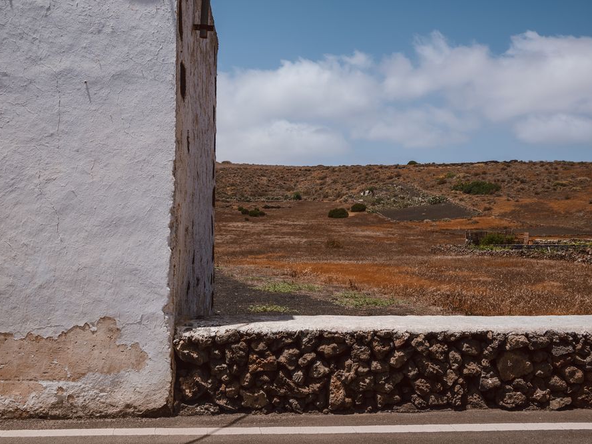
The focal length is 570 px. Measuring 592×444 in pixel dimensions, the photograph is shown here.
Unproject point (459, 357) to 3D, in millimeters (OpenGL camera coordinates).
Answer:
(1275, -1053, -4476)

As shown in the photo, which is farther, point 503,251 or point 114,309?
point 503,251

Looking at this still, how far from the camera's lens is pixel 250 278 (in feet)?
53.6

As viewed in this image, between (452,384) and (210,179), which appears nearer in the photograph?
(452,384)

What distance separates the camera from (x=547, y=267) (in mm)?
20822

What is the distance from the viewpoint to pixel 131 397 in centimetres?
419

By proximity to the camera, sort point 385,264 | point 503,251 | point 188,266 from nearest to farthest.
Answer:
point 188,266 → point 385,264 → point 503,251

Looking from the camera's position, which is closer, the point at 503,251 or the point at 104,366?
the point at 104,366

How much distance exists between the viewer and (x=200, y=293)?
6617 millimetres

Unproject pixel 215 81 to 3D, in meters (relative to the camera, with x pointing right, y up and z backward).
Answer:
(-1.14, 1.98, -8.02)

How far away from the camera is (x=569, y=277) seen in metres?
17.7

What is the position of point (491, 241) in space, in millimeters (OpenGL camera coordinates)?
(9907, -983, -29234)

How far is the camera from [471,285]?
15.3 m

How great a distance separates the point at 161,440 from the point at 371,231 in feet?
128

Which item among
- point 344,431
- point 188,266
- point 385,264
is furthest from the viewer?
point 385,264

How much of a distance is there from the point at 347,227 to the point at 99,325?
4100 centimetres

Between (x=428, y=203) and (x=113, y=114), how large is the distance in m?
56.4

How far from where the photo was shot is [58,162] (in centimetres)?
416

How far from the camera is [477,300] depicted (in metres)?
11.9

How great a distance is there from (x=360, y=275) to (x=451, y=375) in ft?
43.8

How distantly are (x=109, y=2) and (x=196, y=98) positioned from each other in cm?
176

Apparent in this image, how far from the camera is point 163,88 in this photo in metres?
4.29

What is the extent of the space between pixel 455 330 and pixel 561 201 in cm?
5486
